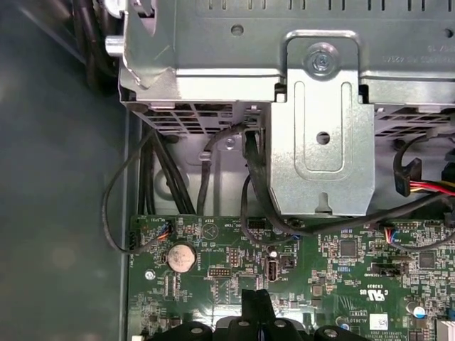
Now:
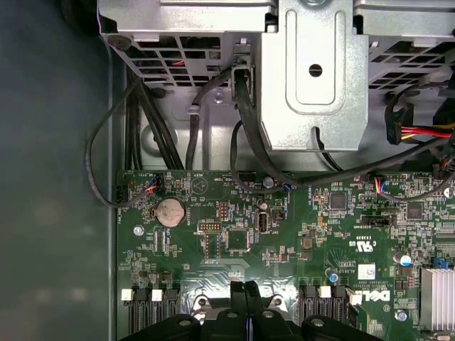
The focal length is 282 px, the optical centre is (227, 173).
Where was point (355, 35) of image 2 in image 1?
[361, 104]
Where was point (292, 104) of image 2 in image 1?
[301, 171]
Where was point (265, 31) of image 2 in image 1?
[274, 101]
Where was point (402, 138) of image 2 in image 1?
[411, 190]
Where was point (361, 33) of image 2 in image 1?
[367, 101]
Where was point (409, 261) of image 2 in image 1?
[423, 312]
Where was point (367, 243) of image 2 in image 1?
[378, 291]
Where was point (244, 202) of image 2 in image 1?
[254, 248]
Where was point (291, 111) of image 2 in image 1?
[299, 177]
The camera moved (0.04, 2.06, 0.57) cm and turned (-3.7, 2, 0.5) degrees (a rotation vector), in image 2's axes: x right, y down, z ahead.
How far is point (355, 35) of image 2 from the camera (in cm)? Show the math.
Match in image 1: (361, 104)
Lens distortion: small
Without the rotation = (361, 104) rotated by (3.7, -2, -0.5) degrees = (351, 84)
Parallax in y = 84 − 35 = 49 px
Pixels from centre = 84 − 173 = -89 px
Depth = (focal length × move down − pixels from centre × move ahead) ÷ parallax = (282 × 2.06 − (-89) × 0.57) ÷ 49 = (580.92 − (-50.73)) ÷ 49 = 631.65 ÷ 49 = 12.9 cm
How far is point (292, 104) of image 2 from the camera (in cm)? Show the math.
Match in image 1: (301, 171)
Lens distortion: small
Without the rotation = (301, 171) rotated by (3.7, -2, -0.5) degrees = (291, 152)
Parallax in y = 152 − 104 = 48 px
Pixels from centre = 152 − 173 = -21 px
Depth = (focal length × move down − pixels from centre × move ahead) ÷ parallax = (282 × 2.06 − (-21) × 0.57) ÷ 48 = (580.92 − (-11.97)) ÷ 48 = 592.89 ÷ 48 = 12.4 cm
